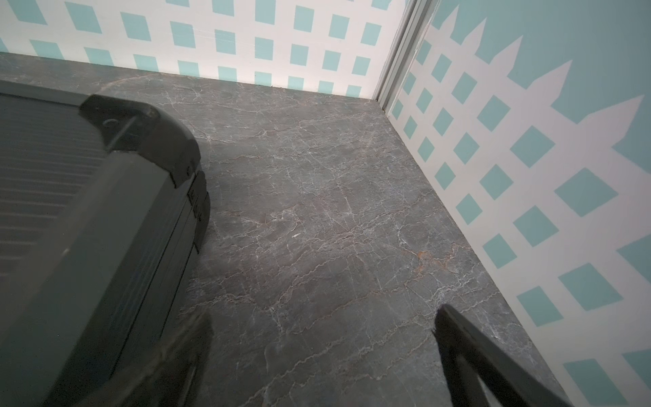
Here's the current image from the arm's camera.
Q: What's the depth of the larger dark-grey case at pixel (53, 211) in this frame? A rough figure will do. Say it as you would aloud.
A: Eighty-five millimetres
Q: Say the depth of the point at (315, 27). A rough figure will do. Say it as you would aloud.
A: Three hundred seventy-nine millimetres
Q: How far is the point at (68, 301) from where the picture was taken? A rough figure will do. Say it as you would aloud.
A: Seventy-two millimetres
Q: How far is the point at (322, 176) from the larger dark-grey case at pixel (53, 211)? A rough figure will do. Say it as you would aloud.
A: Two hundred twenty-one millimetres
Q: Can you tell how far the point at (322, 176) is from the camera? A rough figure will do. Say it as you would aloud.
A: Two hundred seventy-nine millimetres
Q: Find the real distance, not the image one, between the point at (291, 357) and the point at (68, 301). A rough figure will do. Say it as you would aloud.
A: One hundred twenty-five millimetres
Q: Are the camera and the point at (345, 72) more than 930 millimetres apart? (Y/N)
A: N
